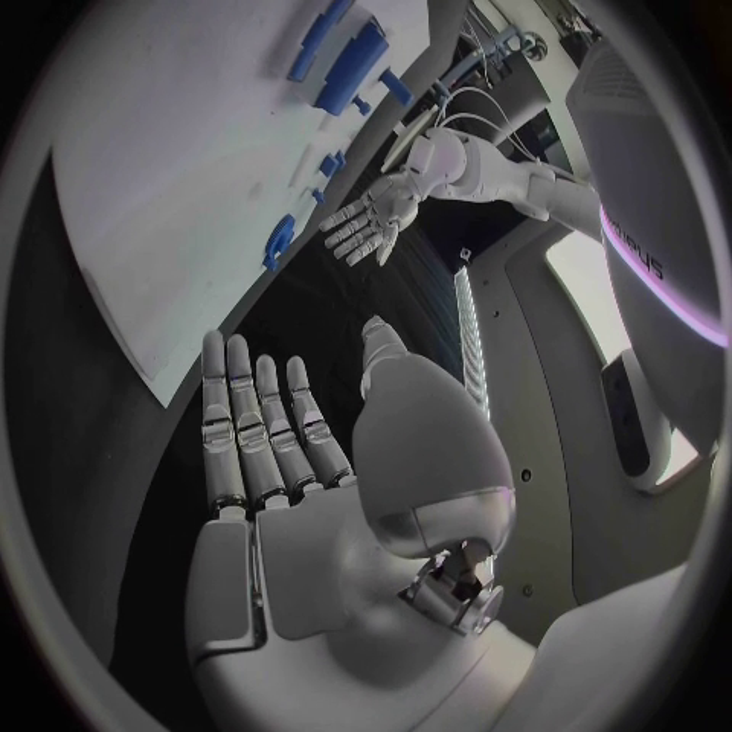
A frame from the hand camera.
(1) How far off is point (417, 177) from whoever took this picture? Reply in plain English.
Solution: Seen from the camera, point (417, 177) lies at a depth of 10.3 inches.
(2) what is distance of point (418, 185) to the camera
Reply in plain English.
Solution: The camera sees point (418, 185) at a depth of 10.5 inches.
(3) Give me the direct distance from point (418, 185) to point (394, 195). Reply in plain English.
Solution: Going straight from point (418, 185) to point (394, 195) covers 1.6 inches.
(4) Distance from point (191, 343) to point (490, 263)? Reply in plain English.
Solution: In the real scene, point (490, 263) and point (191, 343) are separated by 160.5 inches, point to point.
